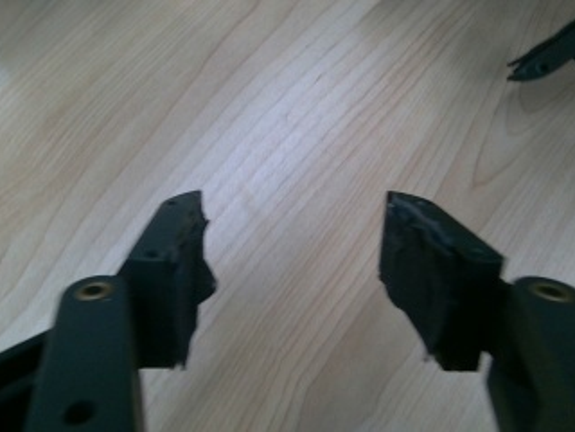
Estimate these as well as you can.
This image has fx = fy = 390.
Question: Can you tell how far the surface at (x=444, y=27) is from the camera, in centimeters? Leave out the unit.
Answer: 19.5

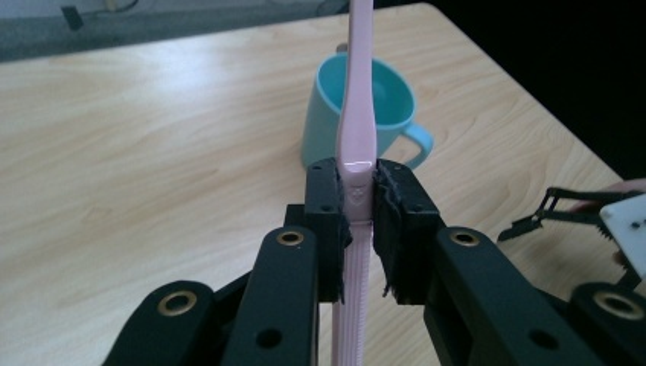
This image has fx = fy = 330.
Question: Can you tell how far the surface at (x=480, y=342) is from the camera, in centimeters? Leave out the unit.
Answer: 5.4

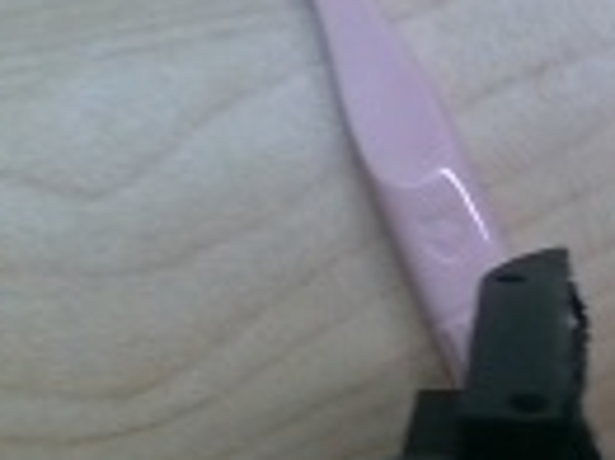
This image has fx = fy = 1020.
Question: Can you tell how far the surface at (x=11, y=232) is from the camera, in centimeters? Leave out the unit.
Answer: 13.3

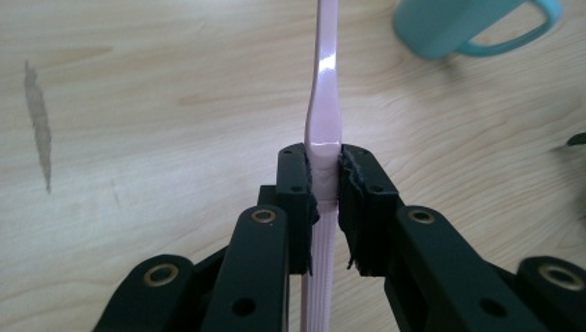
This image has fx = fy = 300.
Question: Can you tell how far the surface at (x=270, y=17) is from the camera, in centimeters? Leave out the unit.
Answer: 26.8

